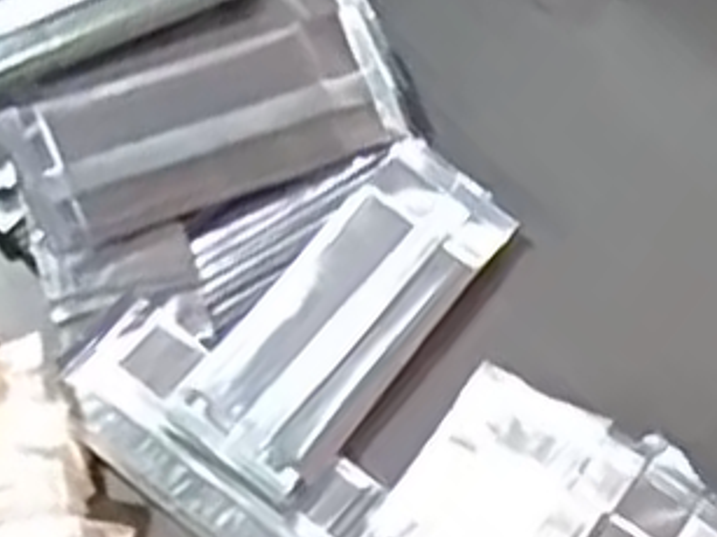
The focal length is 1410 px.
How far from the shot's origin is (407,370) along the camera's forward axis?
450mm

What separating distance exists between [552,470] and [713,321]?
0.073 m

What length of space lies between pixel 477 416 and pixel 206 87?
0.468ft

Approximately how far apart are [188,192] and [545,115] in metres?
0.125

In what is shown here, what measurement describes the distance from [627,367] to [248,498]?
0.125 metres

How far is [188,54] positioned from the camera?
1.590 ft

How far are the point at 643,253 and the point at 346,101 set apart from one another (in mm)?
111

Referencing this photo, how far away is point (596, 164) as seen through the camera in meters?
0.479

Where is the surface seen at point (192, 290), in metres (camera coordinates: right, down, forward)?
(-0.053, 0.008, 0.460)

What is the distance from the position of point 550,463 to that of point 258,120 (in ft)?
0.497

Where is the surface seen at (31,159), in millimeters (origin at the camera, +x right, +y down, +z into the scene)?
(-102, -33, 460)

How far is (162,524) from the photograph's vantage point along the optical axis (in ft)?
1.404

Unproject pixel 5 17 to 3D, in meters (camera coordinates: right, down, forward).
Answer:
(-0.110, -0.078, 0.469)

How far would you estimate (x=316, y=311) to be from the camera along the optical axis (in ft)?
1.480

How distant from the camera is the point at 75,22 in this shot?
0.473 metres

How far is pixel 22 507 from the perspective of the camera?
0.405 metres

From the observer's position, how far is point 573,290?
460mm

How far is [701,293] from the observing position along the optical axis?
1.470 feet
